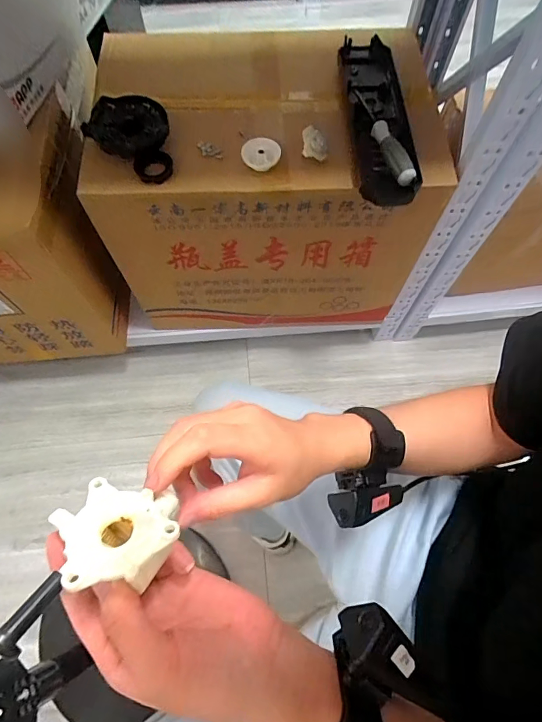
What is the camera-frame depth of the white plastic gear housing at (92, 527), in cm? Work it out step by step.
Opposite edges: (48, 522), (177, 523)
True span across the line of sight: about 7.0 cm
Span in pixels = sqrt((177 - 48)^2 + (523 - 522)^2) = 129 px
Focal length: about 410 px
Distance from the camera = focal length * true span / span in pixels = 410 * 7.0 / 129 = 22.2 cm
